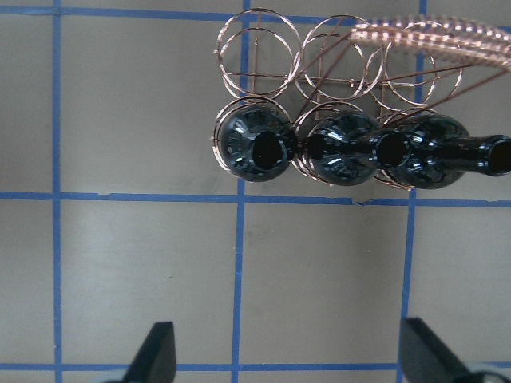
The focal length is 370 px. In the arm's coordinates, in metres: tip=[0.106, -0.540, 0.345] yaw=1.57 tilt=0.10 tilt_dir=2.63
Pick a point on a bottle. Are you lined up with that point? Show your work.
Bottle: pixel (445, 152)
Going straight down, the gripper lands at: (254, 227)
Error right in the image ≈ 0.157 m
Error up in the image ≈ 0.084 m
Image right, in the arm's axes = (cos(yaw), sin(yaw)) = (cos(1.57), sin(1.57)) = (0.001, 1.000)
Image up, in the arm's axes = (-sin(yaw), cos(yaw)) = (-1.000, 0.001)
Move = error right × image right + error up × image up = 0.157 × (0.001, 1.000) + 0.084 × (-1.000, 0.001) = (-0.084, 0.157) m
New position = tip + move = (0.106, -0.540) + (-0.084, 0.157) = (0.022, -0.383) m
Length of the move = √((-0.084)² + 0.157²) = 0.178 m
Lined up (within 0.02 m)? 0.178 ≥ 0.02, so no
